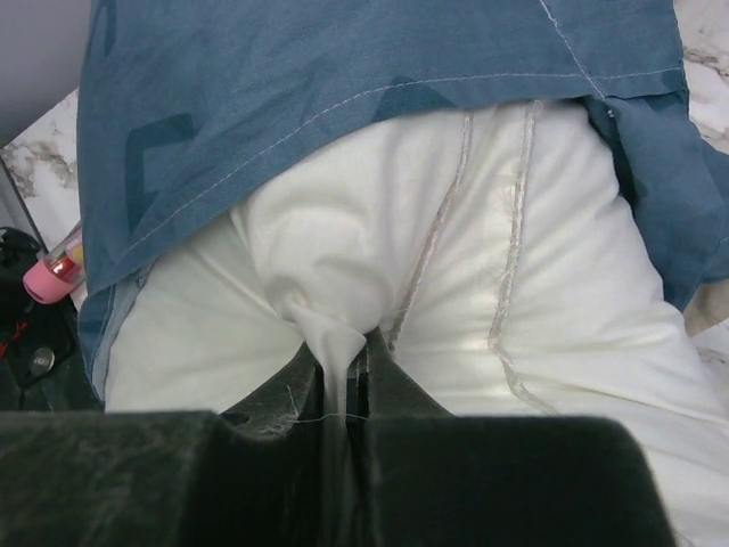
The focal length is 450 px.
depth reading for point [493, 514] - 3.0 centimetres
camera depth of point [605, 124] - 16.4 centimetres
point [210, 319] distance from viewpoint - 15.5 centimetres
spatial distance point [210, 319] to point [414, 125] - 9.3 centimetres
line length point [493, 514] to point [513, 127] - 13.5 centimetres
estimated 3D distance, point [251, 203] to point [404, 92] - 5.3 centimetres
